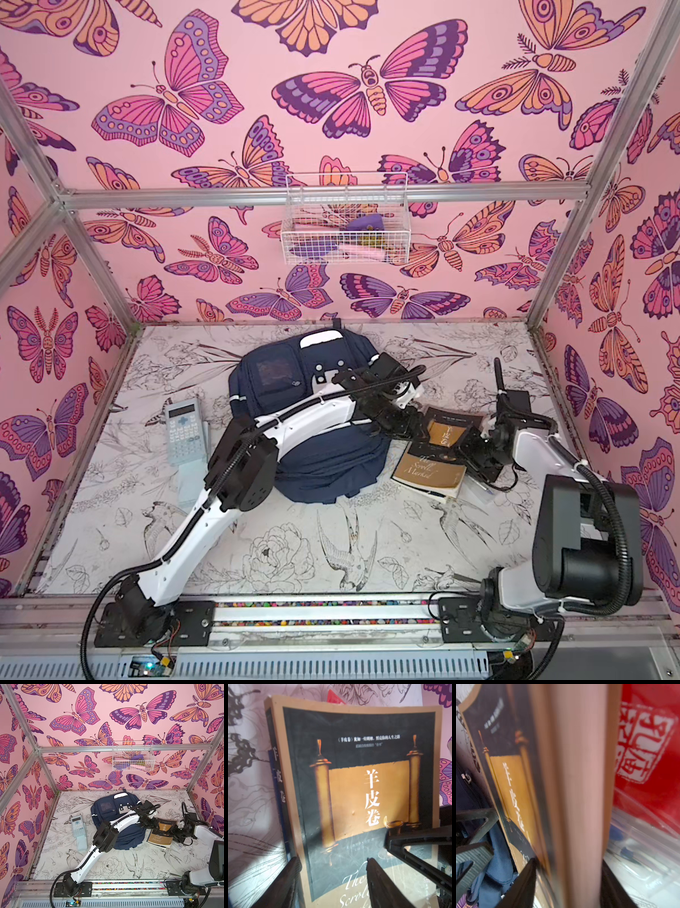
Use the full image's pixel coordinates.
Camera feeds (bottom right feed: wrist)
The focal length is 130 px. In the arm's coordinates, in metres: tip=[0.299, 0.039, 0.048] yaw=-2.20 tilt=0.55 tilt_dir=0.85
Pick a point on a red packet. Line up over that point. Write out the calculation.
Red packet: at (660, 742)
Going straight down, the gripper lands at: (580, 839)
Error right in the picture ≈ 0.041 m
Error up in the picture ≈ 0.080 m
Picture right, in the arm's axes = (cos(yaw), sin(yaw)) = (cos(-2.20), sin(-2.20)) = (-0.589, -0.808)
Picture up, in the arm's axes = (-sin(yaw), cos(yaw)) = (0.808, -0.589)
Move = error right * picture right + error up * picture up = 0.041 * (-0.589, -0.808) + 0.080 * (0.808, -0.589) = (0.040, -0.080) m
Target = tip + move = (0.299, 0.039) + (0.040, -0.080) = (0.339, -0.041) m
Distance to move = sqrt(0.040^2 + (-0.080)^2) = 0.089 m
Lined up before moving (within 0.02 m)? 0.089 >= 0.02, so no
